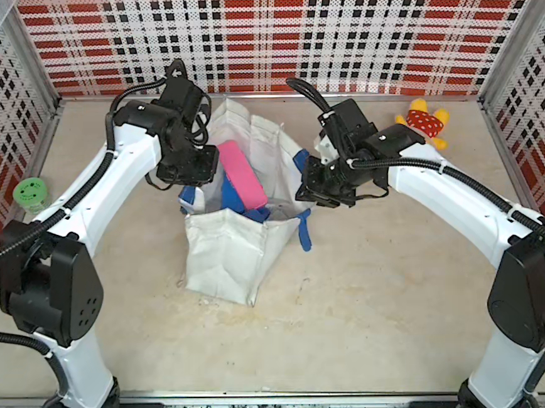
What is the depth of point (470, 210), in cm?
51.8
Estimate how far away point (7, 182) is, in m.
1.07
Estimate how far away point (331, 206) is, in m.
0.79
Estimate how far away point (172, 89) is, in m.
0.70
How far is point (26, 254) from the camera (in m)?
0.51
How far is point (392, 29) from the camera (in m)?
1.13
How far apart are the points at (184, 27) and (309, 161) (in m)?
0.53
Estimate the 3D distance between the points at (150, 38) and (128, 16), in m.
0.08
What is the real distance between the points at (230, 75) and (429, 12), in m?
0.52
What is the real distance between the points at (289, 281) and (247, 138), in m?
0.30
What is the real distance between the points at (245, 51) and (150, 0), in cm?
26.6
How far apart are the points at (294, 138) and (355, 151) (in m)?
0.22
